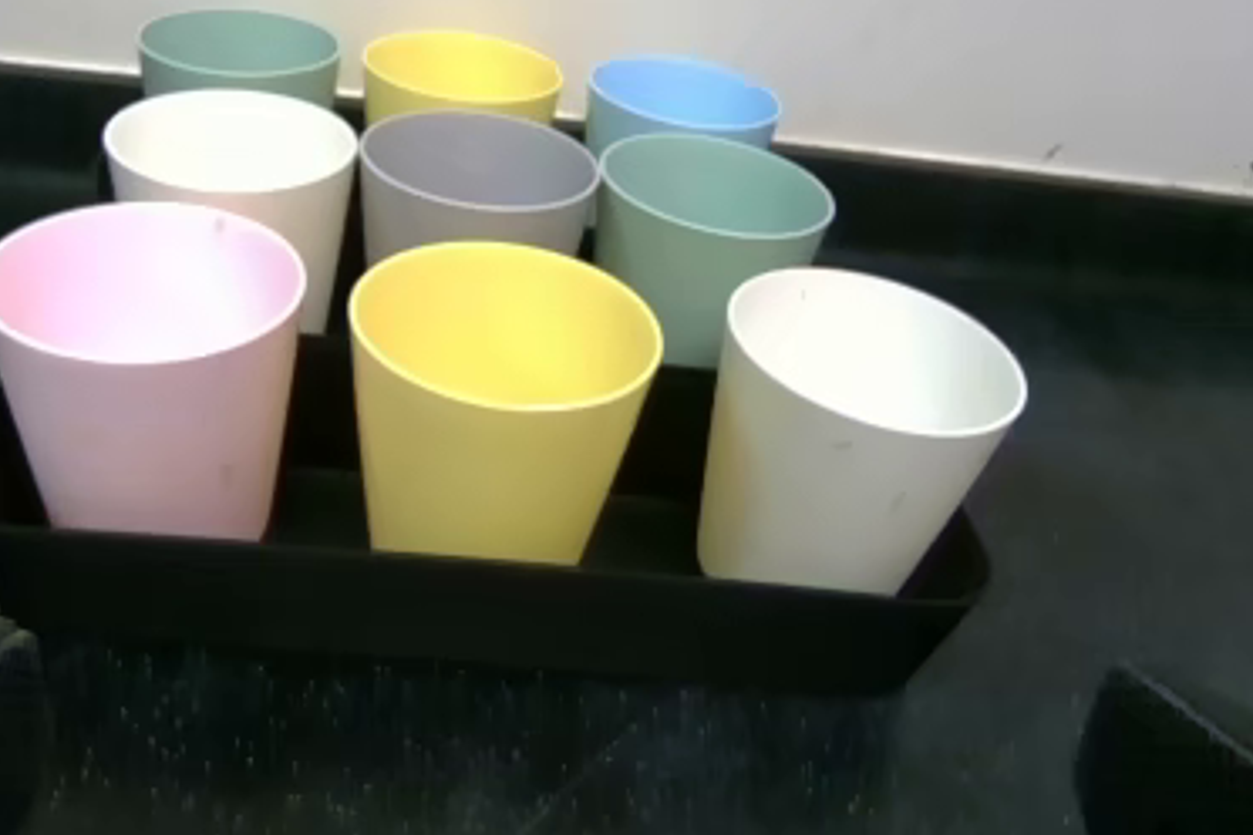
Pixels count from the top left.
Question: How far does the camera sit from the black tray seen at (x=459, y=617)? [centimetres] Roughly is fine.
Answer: ~28 centimetres

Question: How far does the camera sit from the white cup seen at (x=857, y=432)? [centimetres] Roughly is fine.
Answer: ~26 centimetres

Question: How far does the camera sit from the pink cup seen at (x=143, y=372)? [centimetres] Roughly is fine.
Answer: ~23 centimetres

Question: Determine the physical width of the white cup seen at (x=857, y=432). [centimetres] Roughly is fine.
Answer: ~7 centimetres

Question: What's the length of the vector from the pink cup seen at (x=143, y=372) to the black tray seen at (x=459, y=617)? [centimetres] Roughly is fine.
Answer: ~10 centimetres

